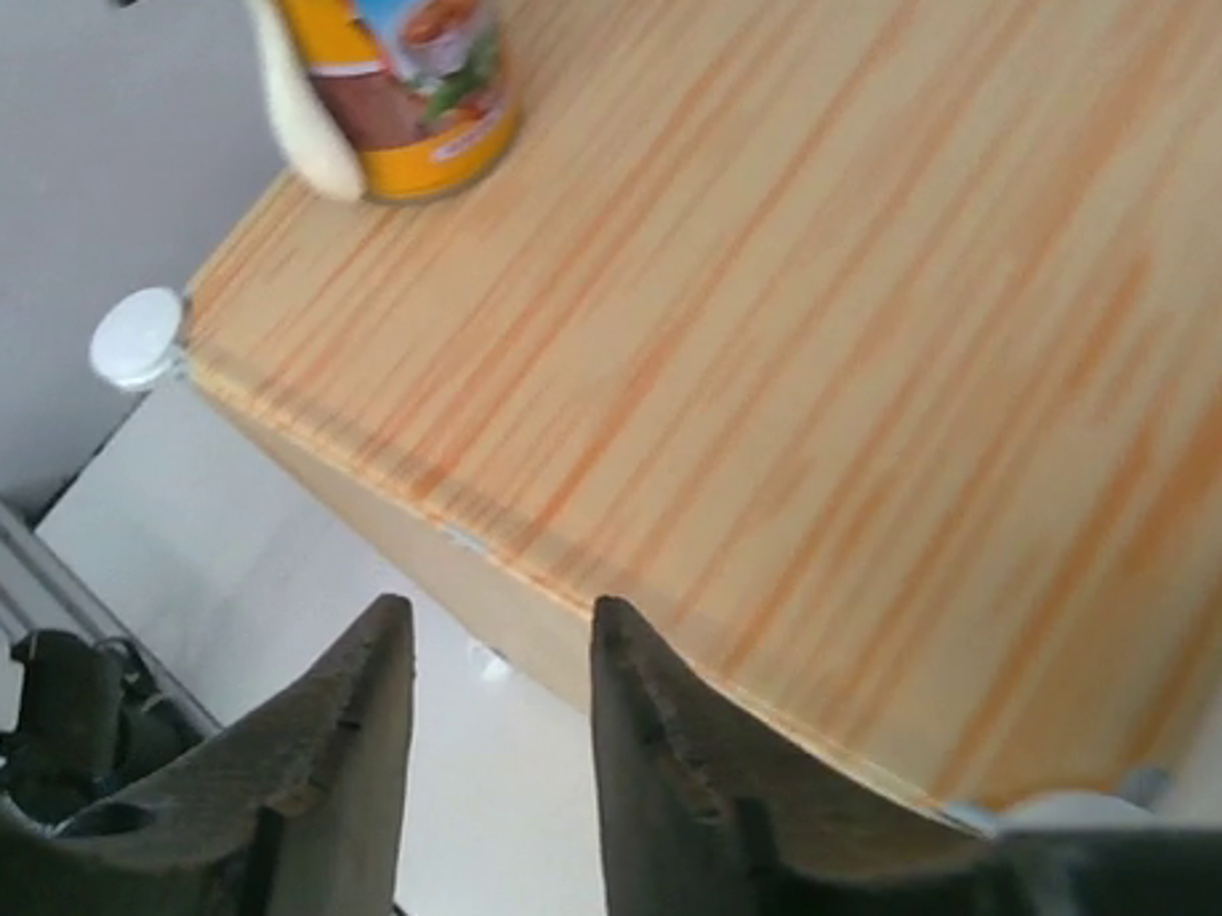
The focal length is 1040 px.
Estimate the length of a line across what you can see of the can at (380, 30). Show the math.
Actual span ≈ 5.2 cm
Endpoints: (302, 52), (487, 2)
Span in pixels = √((487 − 302)² + (52 − 2)²) = 192 px
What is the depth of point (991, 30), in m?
0.274
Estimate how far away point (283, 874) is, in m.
0.056
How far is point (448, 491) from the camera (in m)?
0.267
